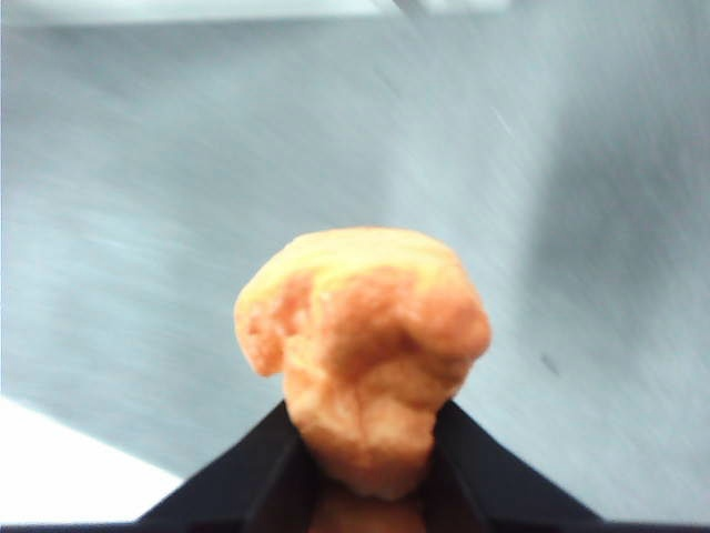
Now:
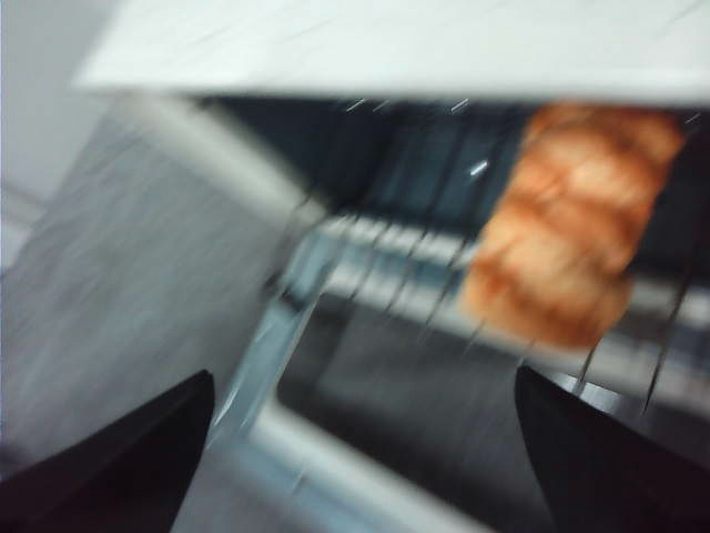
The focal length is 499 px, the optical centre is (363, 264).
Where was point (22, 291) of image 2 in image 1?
out of view
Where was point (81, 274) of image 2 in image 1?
out of view
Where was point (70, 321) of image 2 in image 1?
out of view
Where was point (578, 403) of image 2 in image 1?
on the gripper
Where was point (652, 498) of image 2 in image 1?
on the gripper
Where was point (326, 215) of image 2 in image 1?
out of view
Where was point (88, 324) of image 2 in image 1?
out of view
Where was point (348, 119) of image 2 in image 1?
out of view
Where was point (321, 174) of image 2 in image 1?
out of view
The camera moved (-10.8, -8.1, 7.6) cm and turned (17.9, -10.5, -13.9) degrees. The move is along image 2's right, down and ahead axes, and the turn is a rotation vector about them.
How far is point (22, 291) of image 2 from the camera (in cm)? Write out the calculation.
Match in image 1: out of view, so can't triangulate
Estimated depth ≈ 61.3 cm
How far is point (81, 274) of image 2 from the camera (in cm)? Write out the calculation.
Match in image 1: out of view, so can't triangulate
Estimated depth ≈ 55.8 cm
